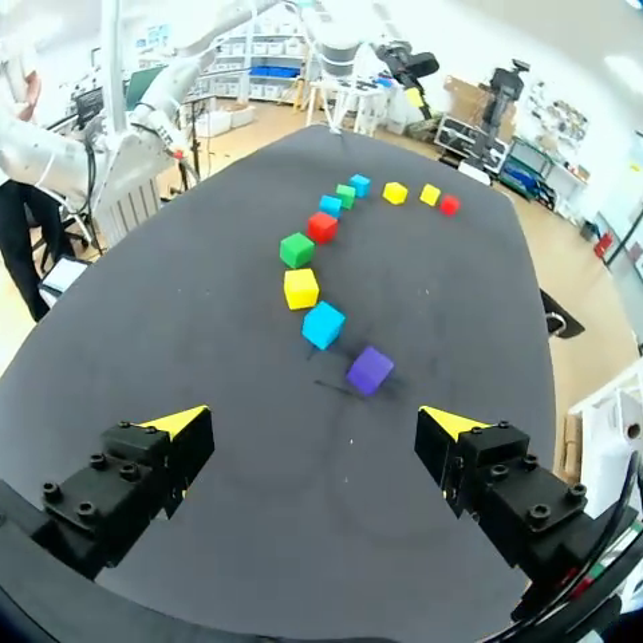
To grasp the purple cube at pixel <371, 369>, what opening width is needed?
0.039 m
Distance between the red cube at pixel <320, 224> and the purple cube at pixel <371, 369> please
0.217 m
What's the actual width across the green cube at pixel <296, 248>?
0.042 m
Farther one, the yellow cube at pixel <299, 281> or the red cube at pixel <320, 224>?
the red cube
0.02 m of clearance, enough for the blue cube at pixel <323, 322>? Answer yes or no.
no
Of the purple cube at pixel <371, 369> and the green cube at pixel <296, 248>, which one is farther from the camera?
the green cube
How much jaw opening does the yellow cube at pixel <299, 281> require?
0.036 m
